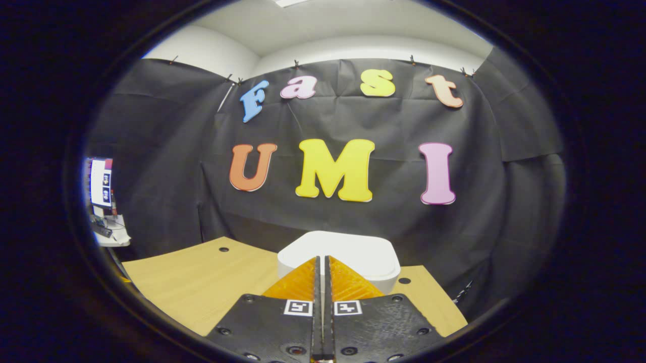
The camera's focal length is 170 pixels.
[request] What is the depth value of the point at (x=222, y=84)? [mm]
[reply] 860 mm
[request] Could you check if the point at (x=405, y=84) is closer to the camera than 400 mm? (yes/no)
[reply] no
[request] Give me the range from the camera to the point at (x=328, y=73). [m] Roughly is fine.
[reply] 0.78 m
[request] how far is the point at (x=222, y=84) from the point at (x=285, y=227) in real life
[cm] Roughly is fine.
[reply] 137 cm
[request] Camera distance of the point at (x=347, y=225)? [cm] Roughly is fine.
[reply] 68 cm
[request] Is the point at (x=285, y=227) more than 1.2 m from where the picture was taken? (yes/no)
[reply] no
